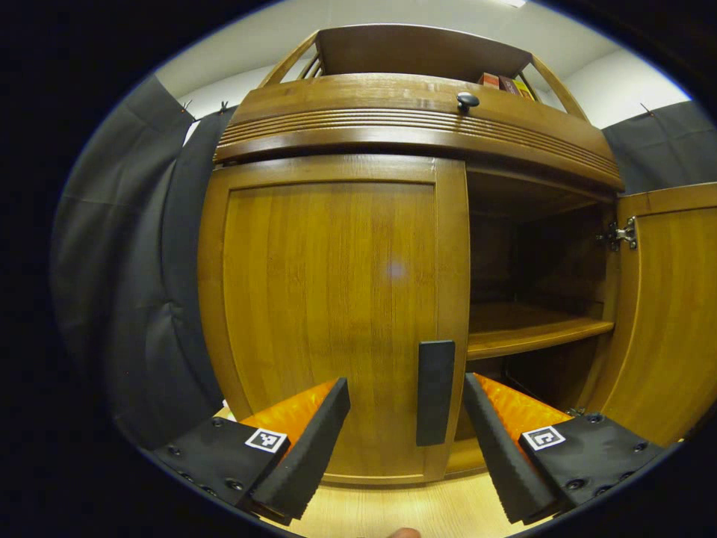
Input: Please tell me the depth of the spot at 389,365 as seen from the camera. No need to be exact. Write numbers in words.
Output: twenty-one centimetres
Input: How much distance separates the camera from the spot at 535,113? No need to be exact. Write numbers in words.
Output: nineteen centimetres
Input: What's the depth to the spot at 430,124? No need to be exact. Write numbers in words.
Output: twenty centimetres
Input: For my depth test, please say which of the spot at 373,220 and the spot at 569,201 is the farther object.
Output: the spot at 569,201
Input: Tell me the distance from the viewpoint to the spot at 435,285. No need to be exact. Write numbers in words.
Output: twenty-one centimetres
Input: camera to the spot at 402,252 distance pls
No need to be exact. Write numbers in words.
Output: twenty-one centimetres
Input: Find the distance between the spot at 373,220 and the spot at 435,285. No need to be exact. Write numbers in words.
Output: nine centimetres
